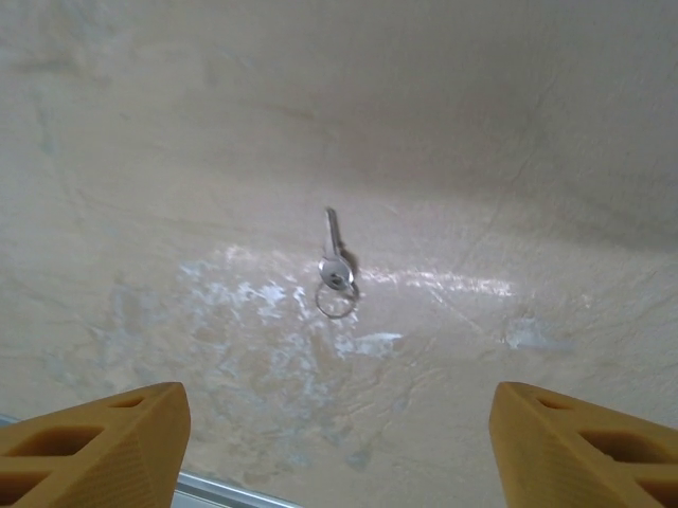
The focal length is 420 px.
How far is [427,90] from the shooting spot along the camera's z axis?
12.6 cm

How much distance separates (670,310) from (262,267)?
5.49 inches

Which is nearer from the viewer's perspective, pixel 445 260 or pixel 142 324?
pixel 445 260

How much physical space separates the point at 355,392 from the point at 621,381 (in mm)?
97

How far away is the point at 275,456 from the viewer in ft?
0.68

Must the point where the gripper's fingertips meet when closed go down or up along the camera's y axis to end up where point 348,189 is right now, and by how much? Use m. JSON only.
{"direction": "up", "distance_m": 0.055}

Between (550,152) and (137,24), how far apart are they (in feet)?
0.48

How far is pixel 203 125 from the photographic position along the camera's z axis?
0.15 m

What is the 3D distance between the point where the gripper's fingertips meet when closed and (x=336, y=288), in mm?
70

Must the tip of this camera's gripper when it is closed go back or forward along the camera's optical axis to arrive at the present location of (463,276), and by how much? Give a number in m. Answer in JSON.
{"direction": "forward", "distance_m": 0.050}

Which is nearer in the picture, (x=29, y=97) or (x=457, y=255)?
(x=457, y=255)

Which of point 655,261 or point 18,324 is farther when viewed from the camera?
point 18,324

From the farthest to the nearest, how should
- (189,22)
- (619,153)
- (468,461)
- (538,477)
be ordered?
(468,461), (189,22), (619,153), (538,477)

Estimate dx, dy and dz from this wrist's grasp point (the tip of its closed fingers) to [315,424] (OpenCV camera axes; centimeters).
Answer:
(-1.0, 4.6, 9.7)

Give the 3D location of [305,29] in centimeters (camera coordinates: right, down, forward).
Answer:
(-1.0, -7.0, 13.0)

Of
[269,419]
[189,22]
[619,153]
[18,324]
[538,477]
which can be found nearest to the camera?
[538,477]

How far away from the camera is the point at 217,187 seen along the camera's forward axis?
16.1cm

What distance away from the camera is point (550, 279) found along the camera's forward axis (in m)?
0.14

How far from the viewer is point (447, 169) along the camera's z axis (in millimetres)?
133

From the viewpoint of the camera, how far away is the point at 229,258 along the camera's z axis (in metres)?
0.17

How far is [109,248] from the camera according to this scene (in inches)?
7.48

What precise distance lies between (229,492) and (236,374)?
0.274ft

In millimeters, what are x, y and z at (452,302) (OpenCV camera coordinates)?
(41, 18, 149)

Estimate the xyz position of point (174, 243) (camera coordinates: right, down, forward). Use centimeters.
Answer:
(-6.9, -0.3, 17.7)

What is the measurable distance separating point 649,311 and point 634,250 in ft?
0.07

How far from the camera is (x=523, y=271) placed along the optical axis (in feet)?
0.45
